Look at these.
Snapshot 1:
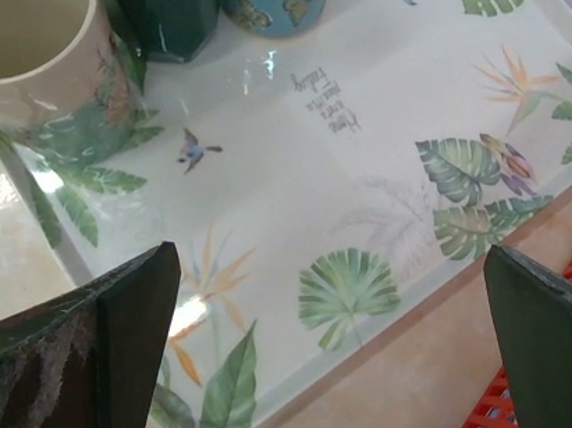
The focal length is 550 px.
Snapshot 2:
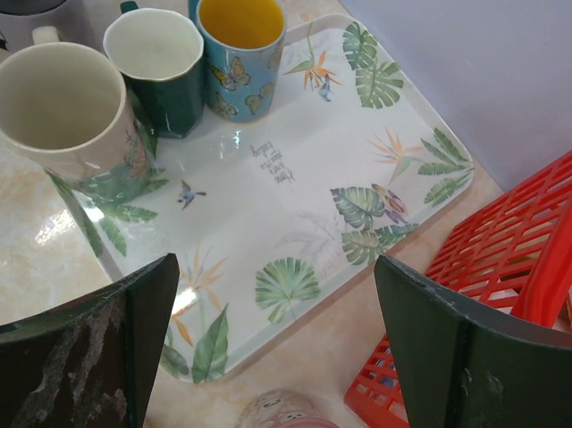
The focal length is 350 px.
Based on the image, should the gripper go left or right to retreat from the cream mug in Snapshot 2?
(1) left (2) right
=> 2
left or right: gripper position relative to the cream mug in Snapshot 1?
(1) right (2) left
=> 1
